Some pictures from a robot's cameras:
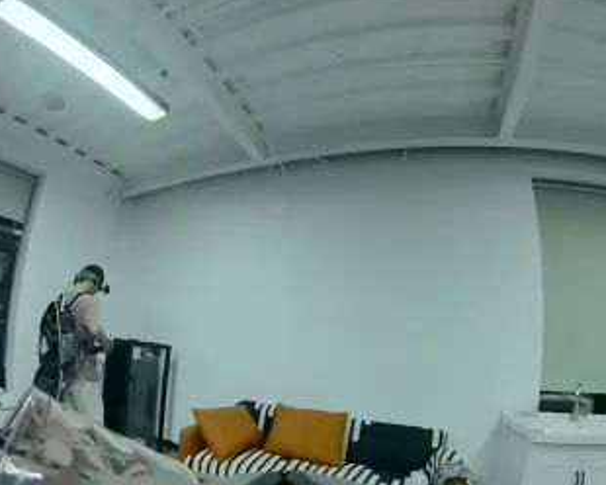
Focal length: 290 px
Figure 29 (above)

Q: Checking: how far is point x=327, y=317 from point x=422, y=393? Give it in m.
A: 0.85
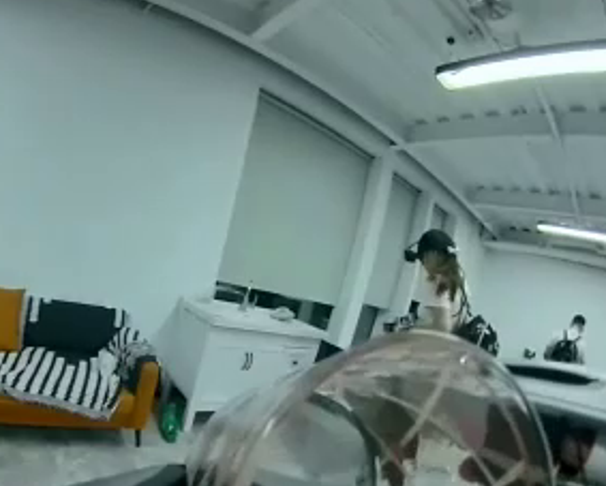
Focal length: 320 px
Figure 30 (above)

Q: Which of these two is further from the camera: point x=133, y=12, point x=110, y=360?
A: point x=133, y=12
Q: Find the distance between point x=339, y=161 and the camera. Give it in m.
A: 3.15
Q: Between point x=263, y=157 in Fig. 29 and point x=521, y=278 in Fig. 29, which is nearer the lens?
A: point x=521, y=278 in Fig. 29
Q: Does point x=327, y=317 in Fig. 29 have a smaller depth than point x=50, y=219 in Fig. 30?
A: No.
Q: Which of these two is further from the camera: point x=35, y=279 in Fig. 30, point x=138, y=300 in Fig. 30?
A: point x=138, y=300 in Fig. 30
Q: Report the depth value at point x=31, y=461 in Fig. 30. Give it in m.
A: 0.86
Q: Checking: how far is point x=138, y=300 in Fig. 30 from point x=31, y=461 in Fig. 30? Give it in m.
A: 1.16
